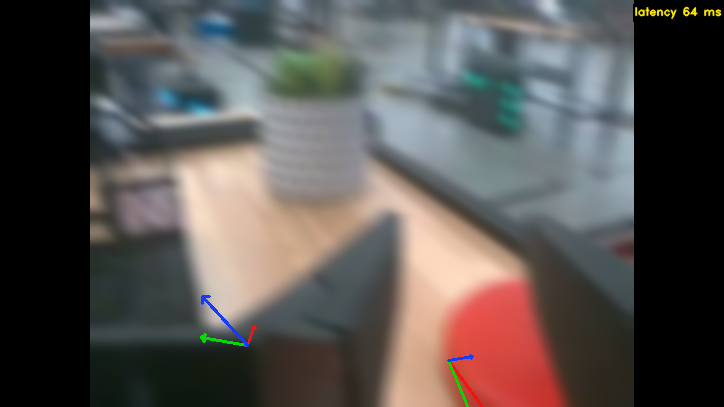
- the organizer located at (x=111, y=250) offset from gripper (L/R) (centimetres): left 23
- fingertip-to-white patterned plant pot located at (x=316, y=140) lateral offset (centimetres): left 13
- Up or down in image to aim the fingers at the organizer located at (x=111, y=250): down
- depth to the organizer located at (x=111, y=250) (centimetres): 33
